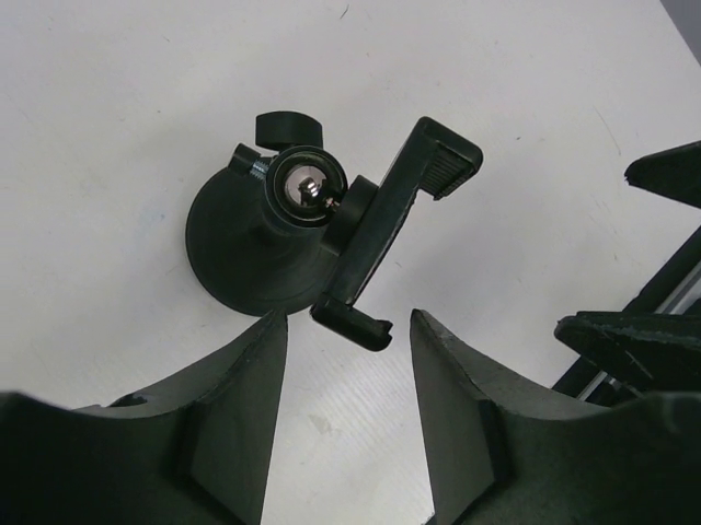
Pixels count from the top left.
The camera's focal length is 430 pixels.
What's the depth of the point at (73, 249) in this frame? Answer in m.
0.274 metres.
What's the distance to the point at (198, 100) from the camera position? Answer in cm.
29.8 centimetres.
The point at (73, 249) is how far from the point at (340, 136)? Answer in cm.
19.7 centimetres.
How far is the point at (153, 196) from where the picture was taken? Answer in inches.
11.3 inches.
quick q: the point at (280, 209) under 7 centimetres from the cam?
No.
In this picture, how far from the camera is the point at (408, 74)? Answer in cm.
34.0 centimetres.
